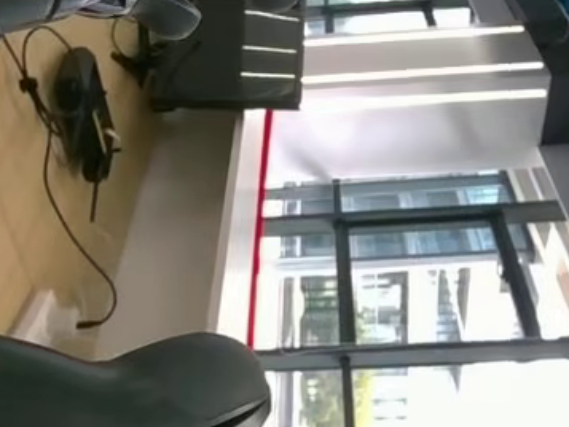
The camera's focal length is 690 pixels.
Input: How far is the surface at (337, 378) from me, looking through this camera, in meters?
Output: About 3.911m from the camera.
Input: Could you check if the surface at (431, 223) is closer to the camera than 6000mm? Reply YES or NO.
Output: YES
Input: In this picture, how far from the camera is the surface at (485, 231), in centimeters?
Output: 439.8cm.
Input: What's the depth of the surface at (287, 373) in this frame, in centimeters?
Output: I'd say 396.8cm.
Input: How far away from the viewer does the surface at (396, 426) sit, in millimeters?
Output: I'd estimate 3698mm.
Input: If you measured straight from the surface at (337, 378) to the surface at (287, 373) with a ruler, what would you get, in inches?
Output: Straight line: 11.0in.
